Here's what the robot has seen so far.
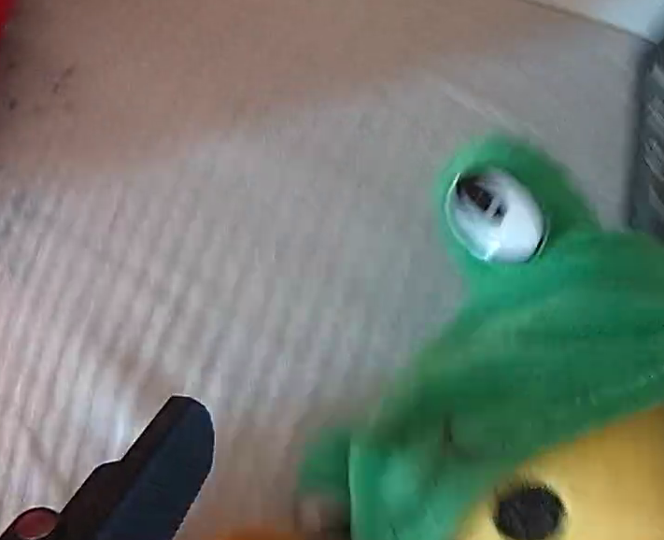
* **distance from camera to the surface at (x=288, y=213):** 178 millimeters
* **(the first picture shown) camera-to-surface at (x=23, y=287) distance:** 176 millimeters
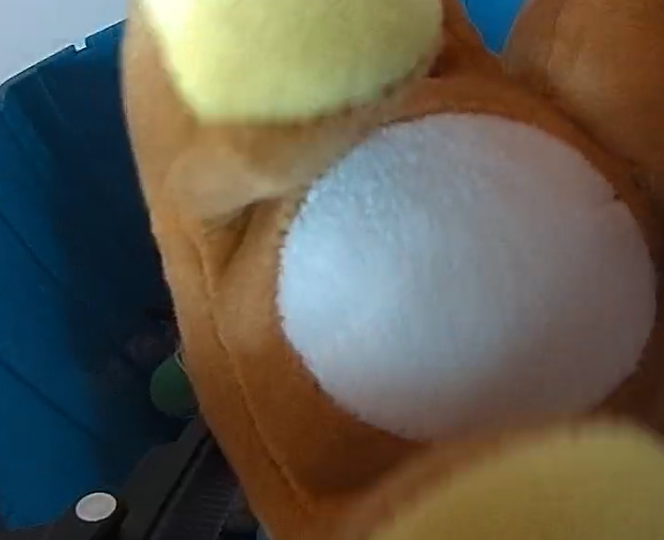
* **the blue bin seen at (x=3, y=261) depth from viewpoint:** 310 millimeters
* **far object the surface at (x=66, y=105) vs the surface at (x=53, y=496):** the surface at (x=66, y=105)
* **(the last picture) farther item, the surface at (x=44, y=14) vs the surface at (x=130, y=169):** the surface at (x=44, y=14)
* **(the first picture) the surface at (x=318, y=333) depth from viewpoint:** 171 millimeters
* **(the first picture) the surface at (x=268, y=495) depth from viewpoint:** 163 millimeters
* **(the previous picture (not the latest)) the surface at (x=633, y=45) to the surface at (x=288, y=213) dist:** 147 millimeters
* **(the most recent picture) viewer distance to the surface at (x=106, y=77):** 392 millimeters
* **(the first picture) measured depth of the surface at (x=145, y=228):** 179 millimeters
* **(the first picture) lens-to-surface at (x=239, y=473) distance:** 164 millimeters
